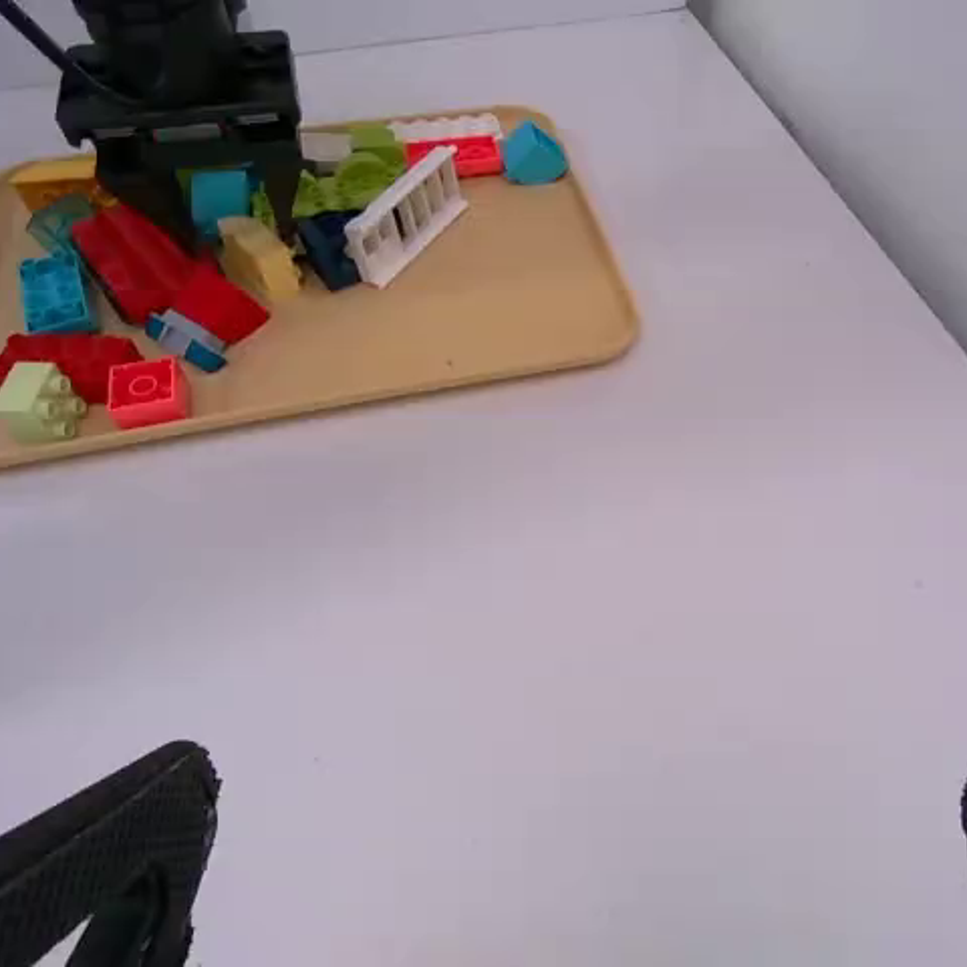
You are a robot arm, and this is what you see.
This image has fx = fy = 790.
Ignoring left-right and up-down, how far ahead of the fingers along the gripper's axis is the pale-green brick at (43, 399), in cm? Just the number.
29.3

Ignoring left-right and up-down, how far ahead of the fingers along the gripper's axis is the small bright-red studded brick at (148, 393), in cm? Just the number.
30.4

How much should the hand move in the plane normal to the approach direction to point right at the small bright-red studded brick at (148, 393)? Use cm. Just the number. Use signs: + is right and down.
-22.4, 5.4

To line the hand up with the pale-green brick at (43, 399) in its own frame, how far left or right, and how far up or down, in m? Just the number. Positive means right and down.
-0.270, 0.054

